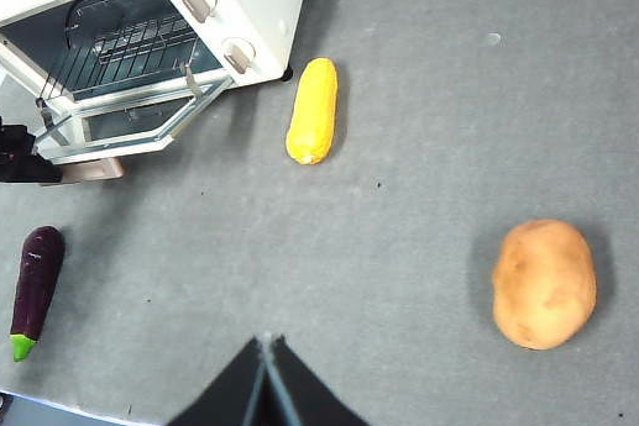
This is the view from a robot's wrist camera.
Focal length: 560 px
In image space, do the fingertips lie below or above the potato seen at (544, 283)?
below
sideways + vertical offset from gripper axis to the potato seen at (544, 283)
right by 0.179 metres, down by 0.084 metres
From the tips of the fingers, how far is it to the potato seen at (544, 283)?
0.291 metres
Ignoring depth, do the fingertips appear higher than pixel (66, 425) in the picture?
yes
